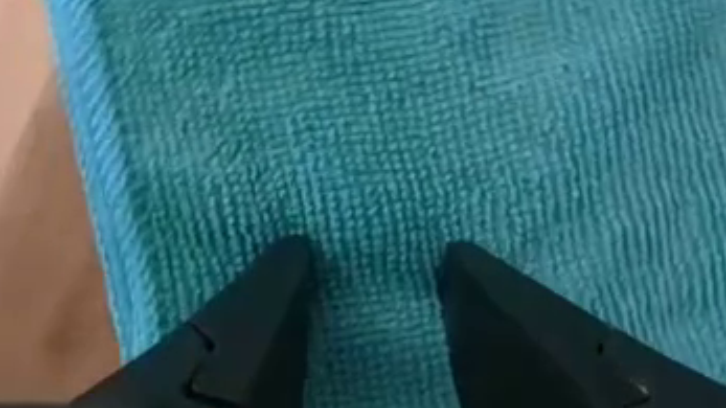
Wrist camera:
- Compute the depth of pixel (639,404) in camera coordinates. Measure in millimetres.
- 62 mm
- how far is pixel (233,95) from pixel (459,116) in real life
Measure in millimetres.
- 36 mm
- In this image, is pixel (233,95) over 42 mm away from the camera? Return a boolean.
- true
